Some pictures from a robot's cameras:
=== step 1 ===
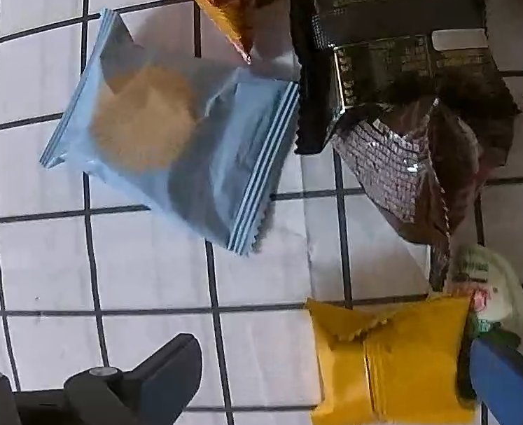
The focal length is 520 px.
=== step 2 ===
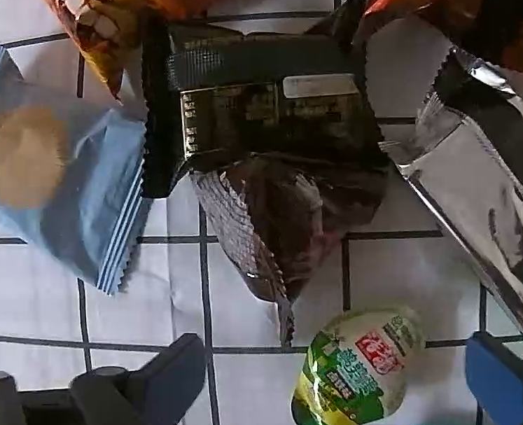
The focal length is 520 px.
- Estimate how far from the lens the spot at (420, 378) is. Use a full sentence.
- Relative to the camera, the spot at (420, 378) sits at a depth of 17.0 centimeters.
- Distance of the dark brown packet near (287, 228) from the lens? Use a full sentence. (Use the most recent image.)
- Judging by eye, the dark brown packet near (287, 228) is 13.6 centimeters from the camera.
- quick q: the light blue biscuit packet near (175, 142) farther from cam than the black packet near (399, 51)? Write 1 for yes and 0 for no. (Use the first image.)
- 1
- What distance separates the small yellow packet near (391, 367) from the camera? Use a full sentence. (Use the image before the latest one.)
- Looking through the camera, the small yellow packet near (391, 367) is about 15.4 centimeters away.
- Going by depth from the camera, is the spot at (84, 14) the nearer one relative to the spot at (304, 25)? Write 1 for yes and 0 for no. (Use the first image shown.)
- 0
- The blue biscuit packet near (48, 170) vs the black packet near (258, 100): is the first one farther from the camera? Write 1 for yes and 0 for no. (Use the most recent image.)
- 1
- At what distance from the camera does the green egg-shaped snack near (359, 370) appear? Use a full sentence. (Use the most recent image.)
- From where the picture was taken, the green egg-shaped snack near (359, 370) is about 15.4 centimeters away.
